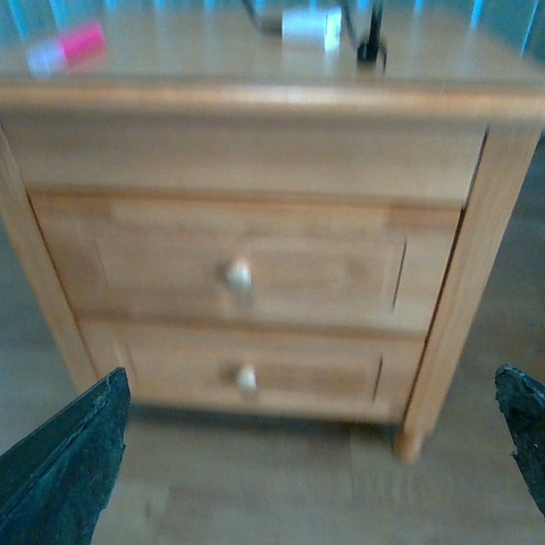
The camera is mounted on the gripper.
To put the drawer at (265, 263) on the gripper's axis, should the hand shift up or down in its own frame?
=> down
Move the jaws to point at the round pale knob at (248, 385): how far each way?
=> 1.3 in left, 11.7 in down
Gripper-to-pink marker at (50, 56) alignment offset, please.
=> 7.7 in left, 1.7 in up
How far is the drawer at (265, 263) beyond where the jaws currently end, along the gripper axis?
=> 11.6 in
